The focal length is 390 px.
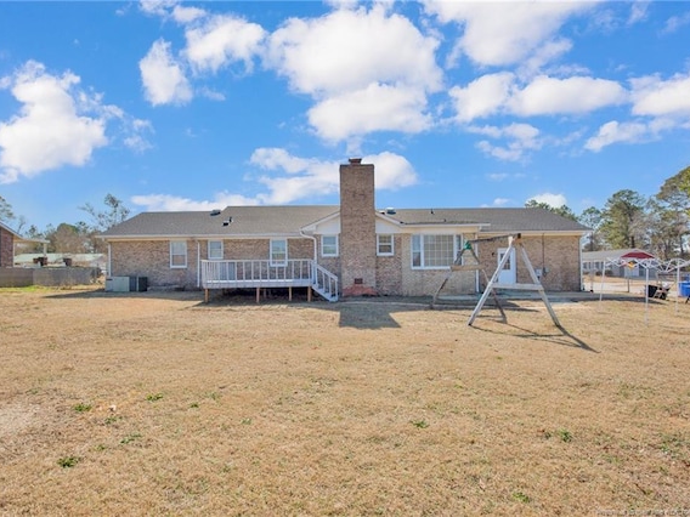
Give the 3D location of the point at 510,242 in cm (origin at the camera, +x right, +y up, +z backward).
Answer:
(445, 44, -1061)

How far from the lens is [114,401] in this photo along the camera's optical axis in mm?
4804

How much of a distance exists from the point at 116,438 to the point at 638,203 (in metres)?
69.7

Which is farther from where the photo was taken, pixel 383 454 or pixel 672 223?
pixel 672 223

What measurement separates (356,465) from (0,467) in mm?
3034

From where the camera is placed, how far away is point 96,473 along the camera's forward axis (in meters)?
3.20

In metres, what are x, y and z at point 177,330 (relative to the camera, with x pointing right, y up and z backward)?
(-4.02, -1.74, -9.33)

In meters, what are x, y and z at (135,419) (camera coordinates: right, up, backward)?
(-2.31, -1.78, -4.27)

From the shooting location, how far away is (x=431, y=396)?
16.3ft

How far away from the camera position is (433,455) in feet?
11.5

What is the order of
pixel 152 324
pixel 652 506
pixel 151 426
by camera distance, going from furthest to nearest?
pixel 152 324 → pixel 151 426 → pixel 652 506

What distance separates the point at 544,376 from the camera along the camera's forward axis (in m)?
5.79

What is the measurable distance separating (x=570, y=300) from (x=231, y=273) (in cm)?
1463

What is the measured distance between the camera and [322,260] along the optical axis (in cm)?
1766

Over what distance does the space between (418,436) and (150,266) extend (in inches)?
757

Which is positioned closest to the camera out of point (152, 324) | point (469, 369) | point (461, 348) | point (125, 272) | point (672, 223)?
point (469, 369)

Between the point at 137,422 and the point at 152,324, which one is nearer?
the point at 137,422

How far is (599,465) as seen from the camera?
339 centimetres

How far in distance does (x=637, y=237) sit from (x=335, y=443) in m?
63.9

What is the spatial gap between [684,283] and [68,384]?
21433 mm

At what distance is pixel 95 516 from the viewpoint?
268 centimetres

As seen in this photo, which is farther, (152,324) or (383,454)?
(152,324)

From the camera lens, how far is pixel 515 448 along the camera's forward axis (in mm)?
3655
